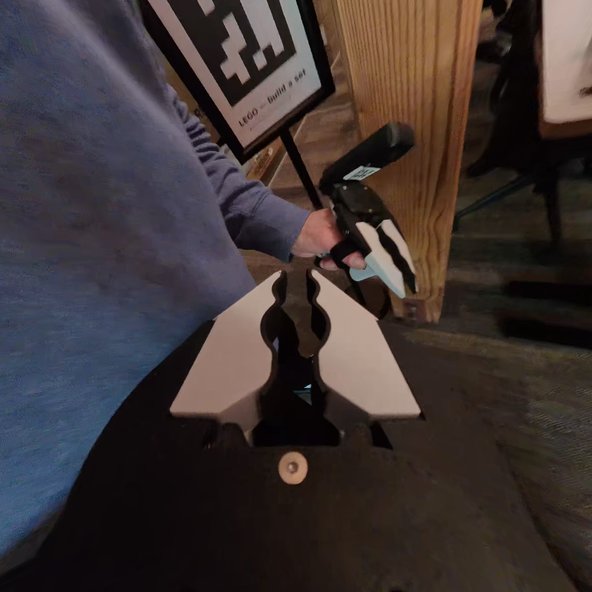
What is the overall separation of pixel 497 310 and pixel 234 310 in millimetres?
1232

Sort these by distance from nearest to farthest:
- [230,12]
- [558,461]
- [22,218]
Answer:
[22,218]
[230,12]
[558,461]

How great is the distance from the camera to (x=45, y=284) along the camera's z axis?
4.50 inches

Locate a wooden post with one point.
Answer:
(432, 136)

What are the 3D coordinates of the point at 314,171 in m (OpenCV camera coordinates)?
(0.146, -0.988, 1.972)

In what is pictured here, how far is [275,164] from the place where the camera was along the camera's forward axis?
2193 mm

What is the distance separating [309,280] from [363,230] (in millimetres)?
195

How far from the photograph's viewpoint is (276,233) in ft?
1.050

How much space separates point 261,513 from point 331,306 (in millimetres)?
70

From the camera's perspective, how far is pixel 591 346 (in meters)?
0.840

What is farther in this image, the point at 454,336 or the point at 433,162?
the point at 454,336

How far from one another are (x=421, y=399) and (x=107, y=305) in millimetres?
155

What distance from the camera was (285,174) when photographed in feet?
6.930

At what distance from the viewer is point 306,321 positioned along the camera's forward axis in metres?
1.344

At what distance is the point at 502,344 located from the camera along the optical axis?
0.944 metres

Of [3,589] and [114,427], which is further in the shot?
[3,589]

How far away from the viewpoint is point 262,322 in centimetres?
9.3

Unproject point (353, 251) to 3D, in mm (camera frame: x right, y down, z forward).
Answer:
(69, -53, 299)

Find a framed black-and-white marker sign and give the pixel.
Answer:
(256, 64)
